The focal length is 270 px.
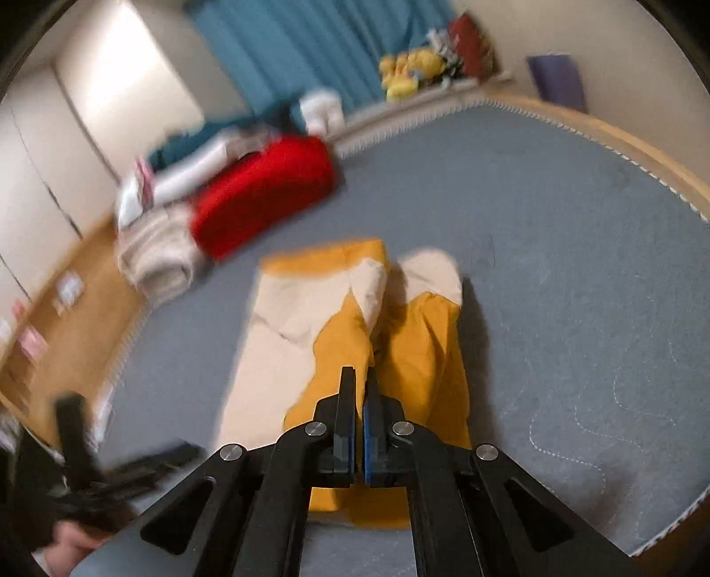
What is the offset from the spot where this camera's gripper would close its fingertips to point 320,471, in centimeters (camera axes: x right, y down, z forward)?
(-1.1, 1.2, -6.3)

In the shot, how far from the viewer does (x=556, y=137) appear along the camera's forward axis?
518mm

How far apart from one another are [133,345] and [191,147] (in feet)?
2.95

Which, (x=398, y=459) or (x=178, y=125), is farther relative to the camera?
(x=178, y=125)

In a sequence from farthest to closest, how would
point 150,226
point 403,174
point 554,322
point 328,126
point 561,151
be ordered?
point 328,126, point 150,226, point 403,174, point 561,151, point 554,322

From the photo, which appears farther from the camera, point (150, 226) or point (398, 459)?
point (150, 226)

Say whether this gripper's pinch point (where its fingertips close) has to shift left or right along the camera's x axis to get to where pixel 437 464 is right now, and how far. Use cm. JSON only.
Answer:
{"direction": "right", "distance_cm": 2.1}

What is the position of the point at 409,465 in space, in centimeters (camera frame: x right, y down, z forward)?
(1.5, 4.7, 6.7)

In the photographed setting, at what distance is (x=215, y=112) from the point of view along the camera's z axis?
112.4cm

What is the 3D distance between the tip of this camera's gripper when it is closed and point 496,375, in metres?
0.19

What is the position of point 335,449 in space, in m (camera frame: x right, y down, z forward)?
(-0.006, 0.045, 0.073)

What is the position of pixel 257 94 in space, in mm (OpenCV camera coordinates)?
(-700, -1450, 1437)

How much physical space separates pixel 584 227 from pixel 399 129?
1070 mm

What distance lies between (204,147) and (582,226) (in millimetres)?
1161

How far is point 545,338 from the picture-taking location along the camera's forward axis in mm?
244

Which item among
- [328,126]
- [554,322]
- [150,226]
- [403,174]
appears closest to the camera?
[554,322]

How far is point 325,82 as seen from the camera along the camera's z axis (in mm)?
1416

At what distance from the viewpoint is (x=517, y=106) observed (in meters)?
0.74

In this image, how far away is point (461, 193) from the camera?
1.737 feet

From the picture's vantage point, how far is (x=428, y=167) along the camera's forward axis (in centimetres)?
68.7

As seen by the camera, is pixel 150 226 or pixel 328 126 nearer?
pixel 150 226

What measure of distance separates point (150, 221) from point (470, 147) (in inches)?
48.84

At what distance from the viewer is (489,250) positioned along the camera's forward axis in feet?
1.25

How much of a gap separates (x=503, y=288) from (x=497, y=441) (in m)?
0.19

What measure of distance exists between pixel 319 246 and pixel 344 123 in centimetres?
85.1

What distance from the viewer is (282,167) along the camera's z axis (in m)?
0.76

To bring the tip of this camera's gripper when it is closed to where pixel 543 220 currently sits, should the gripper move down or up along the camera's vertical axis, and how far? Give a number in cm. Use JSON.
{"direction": "up", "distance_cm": 16.8}
